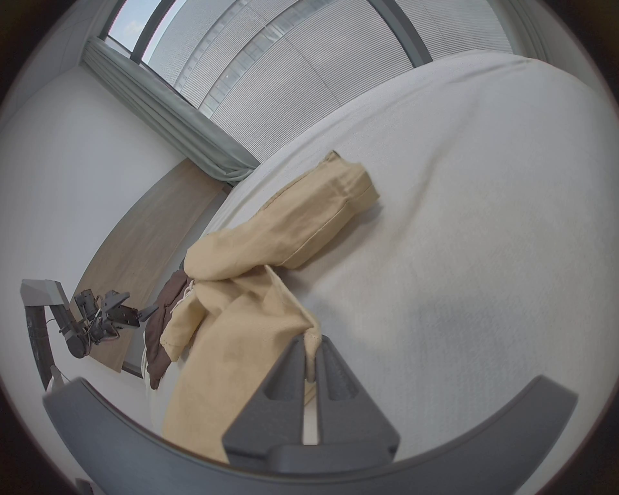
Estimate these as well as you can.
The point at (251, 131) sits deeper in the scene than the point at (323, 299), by 89.1 cm.
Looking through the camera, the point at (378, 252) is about 11.8 cm away.
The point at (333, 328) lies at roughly 10.7 cm from the camera.
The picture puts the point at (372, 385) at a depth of 7.1 cm.
